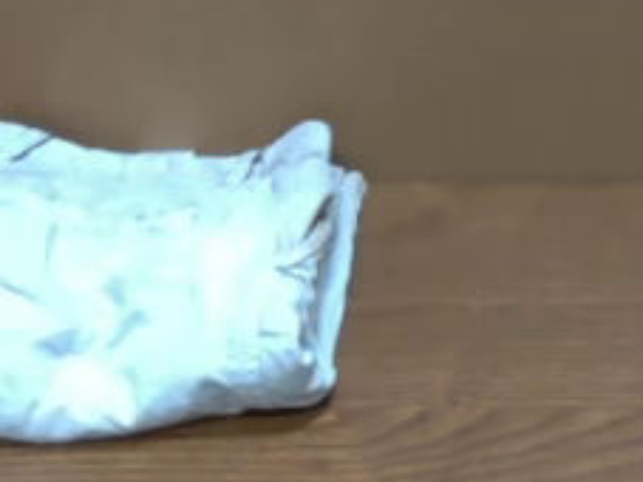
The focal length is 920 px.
Which is nearer to the camera, would you say: point (15, 352) or point (239, 24)? Answer in a sentence.
Point (15, 352) is closest.
Which is nearer to the camera, would you say: point (488, 477) or point (460, 256)? Answer in a sentence.
Point (488, 477) is closest.
Which is nearer to the camera, would you say: point (545, 38) or point (505, 378)? Answer in a sentence.
Point (505, 378) is closest.
